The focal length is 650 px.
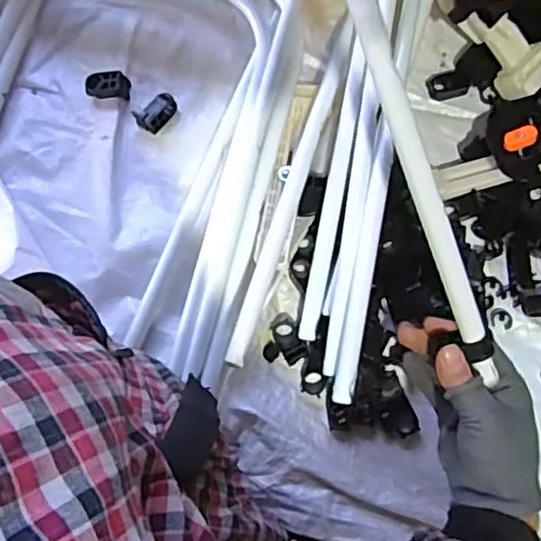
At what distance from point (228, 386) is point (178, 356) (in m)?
0.052

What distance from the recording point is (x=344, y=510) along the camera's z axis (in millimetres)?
553

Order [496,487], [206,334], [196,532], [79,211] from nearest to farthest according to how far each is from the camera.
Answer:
[196,532], [496,487], [206,334], [79,211]

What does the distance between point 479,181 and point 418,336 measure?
0.231 metres

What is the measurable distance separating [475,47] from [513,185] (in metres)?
0.156

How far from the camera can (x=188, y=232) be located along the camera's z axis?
0.626 metres

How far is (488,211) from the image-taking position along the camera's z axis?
623 millimetres

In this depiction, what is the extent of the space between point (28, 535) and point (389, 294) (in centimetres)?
47.1

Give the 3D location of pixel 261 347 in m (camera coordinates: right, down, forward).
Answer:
(-0.008, 0.072, 0.606)

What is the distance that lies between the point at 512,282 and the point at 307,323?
20.7 cm

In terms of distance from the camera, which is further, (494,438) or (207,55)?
(207,55)

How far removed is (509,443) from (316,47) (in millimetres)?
466

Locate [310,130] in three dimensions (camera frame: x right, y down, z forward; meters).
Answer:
(0.037, -0.131, 0.603)

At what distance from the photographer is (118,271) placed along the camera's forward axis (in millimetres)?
624

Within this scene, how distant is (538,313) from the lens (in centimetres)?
60.5

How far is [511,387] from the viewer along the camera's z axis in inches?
17.56

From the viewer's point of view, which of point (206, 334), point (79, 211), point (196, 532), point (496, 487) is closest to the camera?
point (196, 532)

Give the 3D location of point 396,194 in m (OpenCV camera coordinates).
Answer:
(0.118, -0.072, 0.606)

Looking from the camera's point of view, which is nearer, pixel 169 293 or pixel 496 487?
pixel 496 487

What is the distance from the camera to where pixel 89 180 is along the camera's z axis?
2.174 feet

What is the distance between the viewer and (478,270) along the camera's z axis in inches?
24.35

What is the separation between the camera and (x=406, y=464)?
57.9 centimetres

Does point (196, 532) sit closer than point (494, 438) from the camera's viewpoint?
Yes
